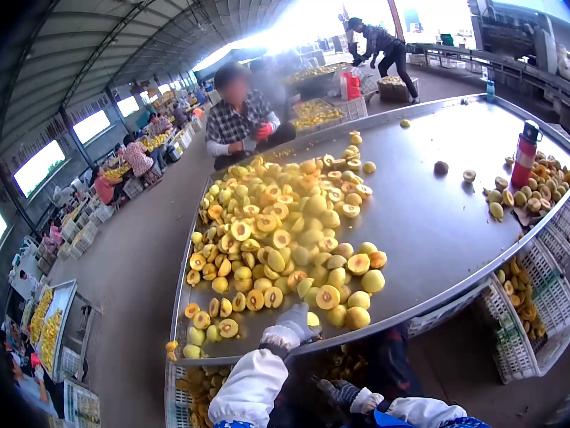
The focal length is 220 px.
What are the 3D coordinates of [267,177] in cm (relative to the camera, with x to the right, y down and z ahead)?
(-7.8, -16.3, 98.3)

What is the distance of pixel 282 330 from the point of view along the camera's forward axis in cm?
41.1

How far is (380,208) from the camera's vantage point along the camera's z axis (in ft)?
2.420

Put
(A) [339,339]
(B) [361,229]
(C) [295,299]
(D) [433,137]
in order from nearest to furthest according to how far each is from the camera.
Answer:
(A) [339,339] < (C) [295,299] < (B) [361,229] < (D) [433,137]

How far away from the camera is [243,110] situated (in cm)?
129.0

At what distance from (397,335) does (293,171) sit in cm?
76.8

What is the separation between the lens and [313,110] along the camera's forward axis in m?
2.156

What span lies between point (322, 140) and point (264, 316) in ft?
3.259

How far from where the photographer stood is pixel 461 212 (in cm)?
56.7

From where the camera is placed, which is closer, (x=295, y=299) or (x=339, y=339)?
(x=339, y=339)

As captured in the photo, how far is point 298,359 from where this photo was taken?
0.626 meters

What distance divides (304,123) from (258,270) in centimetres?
157.2

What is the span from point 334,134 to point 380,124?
294 millimetres

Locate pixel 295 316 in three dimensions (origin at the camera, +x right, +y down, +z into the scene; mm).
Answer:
(21, 235, 464)

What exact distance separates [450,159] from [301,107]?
1935 mm

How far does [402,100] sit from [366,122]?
1.686m

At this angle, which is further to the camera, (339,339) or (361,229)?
(361,229)

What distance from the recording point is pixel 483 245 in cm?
45.4

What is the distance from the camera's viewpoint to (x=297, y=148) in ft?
4.082

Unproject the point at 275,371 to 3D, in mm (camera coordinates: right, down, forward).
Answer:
(-22, 283, 323)

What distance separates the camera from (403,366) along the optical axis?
0.353 m

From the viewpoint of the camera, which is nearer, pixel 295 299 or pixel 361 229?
pixel 295 299

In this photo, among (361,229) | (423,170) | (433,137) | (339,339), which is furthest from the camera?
(433,137)
